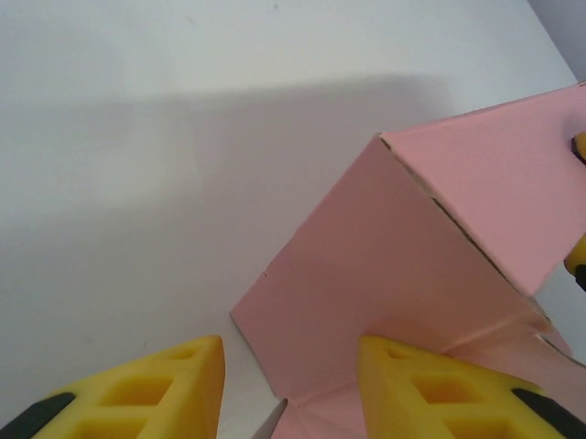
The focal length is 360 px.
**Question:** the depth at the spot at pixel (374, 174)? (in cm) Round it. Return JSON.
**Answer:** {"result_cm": 7}

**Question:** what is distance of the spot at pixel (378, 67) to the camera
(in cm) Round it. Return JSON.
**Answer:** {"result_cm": 27}

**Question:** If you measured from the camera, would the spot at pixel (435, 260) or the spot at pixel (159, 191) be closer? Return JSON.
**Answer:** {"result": "spot at pixel (435, 260)"}

